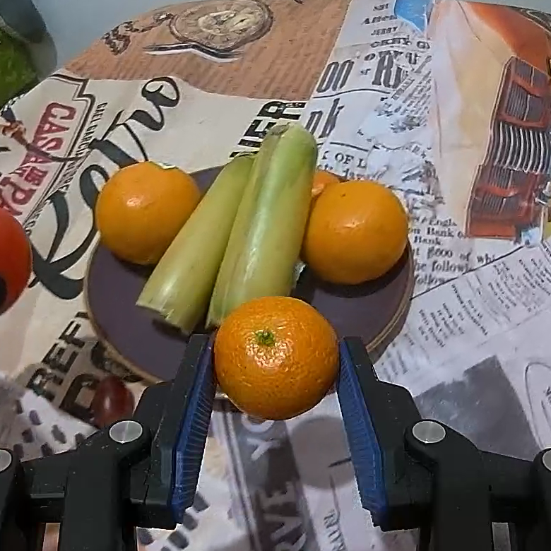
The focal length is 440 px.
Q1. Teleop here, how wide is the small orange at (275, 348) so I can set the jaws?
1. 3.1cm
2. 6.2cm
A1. 1

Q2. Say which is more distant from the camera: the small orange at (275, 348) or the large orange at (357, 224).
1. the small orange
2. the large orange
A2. 2

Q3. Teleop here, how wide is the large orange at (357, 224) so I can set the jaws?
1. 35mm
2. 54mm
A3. 2

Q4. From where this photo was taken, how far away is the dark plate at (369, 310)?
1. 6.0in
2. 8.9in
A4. 2

